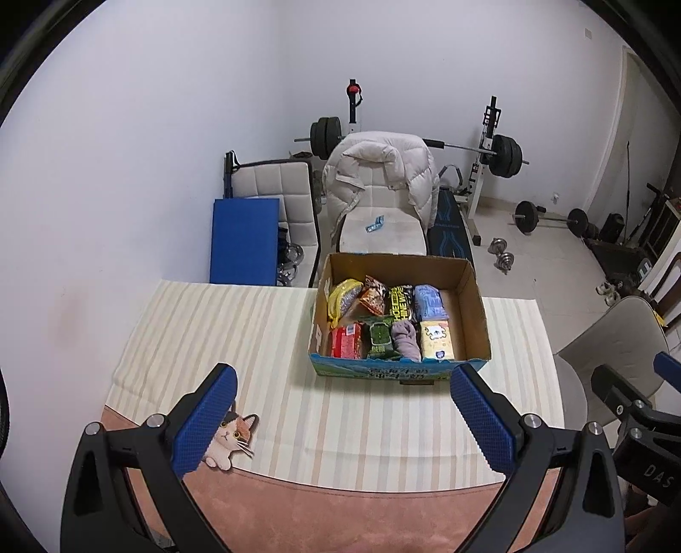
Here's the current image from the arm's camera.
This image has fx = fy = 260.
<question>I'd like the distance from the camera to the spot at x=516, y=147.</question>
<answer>Its depth is about 52.6 inches.</answer>
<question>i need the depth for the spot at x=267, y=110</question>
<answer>Its depth is about 50.7 inches.</answer>
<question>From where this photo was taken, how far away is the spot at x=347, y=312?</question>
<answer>Around 25.0 inches.</answer>
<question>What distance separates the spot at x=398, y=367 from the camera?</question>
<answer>It's about 18.0 inches away.</answer>
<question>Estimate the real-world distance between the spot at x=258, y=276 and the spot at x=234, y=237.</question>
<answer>About 8.2 inches apart.</answer>
